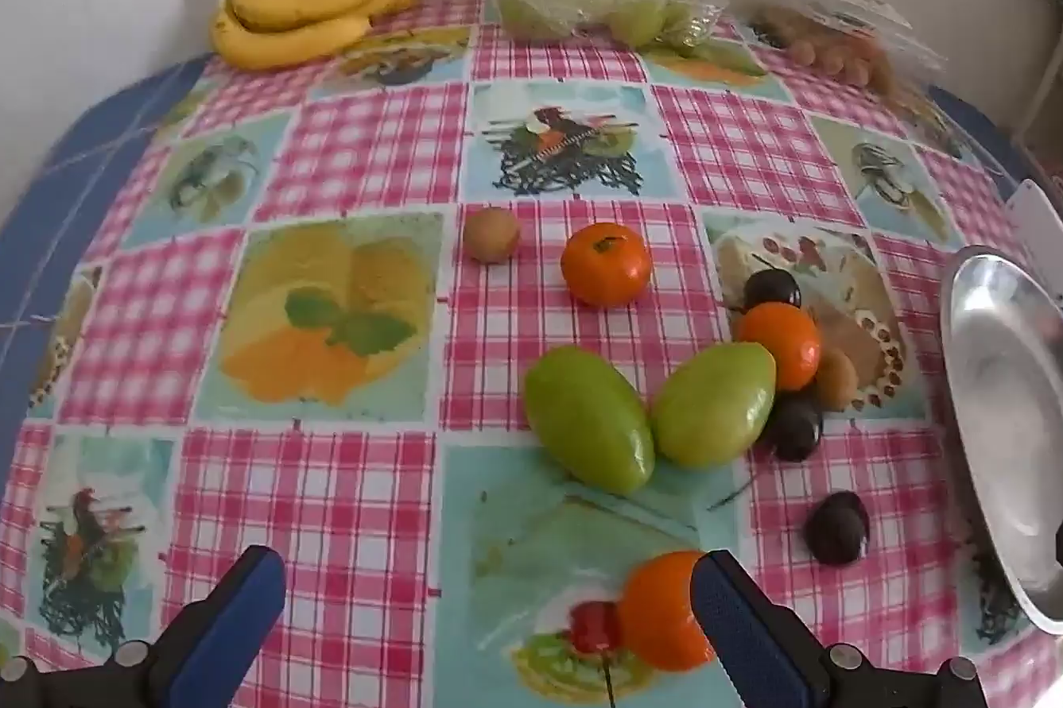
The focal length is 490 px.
Input: the small brown fruit seen at (490, 233) how wide
Output: Close to 26 mm.
Input: Estimate the distance between the camera and the small brown fruit seen at (490, 233).
Output: Approximately 213 mm.
